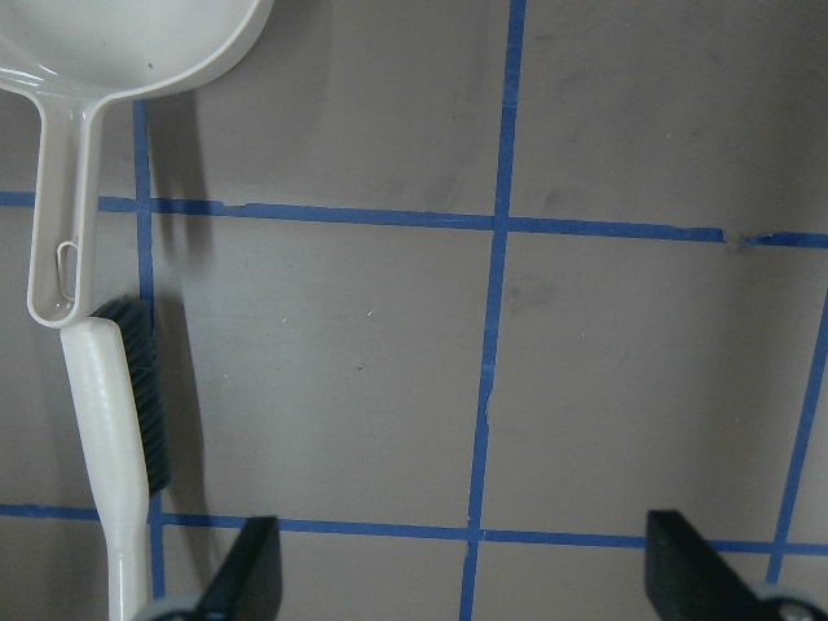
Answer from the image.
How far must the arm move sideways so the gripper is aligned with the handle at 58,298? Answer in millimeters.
220 mm to the left
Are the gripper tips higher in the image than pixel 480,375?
no
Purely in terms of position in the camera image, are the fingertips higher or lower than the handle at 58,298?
lower
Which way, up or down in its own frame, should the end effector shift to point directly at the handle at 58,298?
up
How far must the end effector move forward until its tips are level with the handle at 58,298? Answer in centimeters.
19.1 cm
